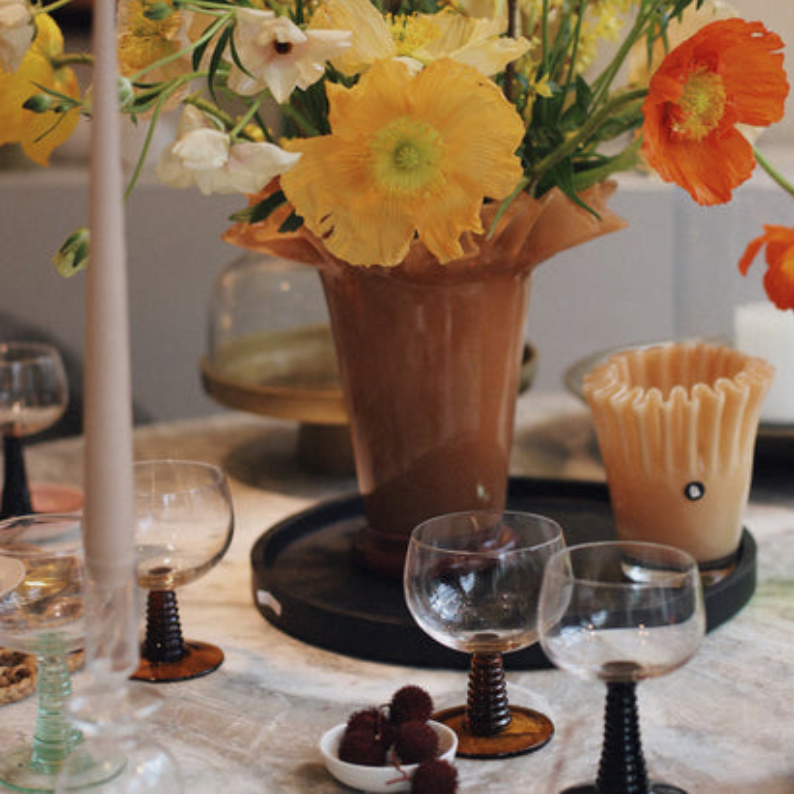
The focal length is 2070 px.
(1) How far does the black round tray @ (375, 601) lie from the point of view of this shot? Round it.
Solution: 5 feet from the camera.
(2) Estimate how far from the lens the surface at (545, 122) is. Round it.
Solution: Roughly 4 feet.
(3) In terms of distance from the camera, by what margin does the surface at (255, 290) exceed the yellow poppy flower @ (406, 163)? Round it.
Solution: It's 3 feet deeper.
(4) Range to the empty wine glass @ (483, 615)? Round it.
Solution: Approximately 4 feet.
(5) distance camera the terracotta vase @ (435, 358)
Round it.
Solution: That's 5 feet.
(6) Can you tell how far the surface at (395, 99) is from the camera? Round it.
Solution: I'd say 4 feet.
